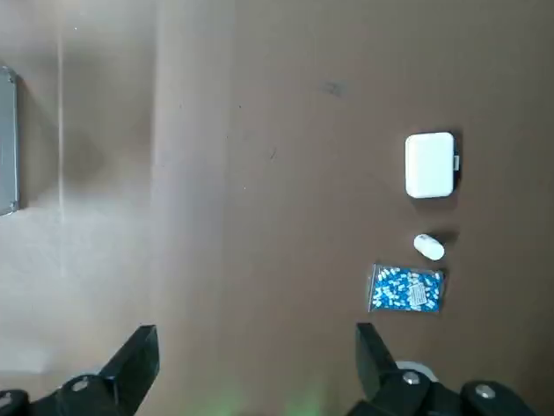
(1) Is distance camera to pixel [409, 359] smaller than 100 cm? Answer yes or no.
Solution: yes
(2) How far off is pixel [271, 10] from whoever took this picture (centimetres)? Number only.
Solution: 55.7
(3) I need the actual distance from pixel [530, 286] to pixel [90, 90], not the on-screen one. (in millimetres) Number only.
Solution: 880
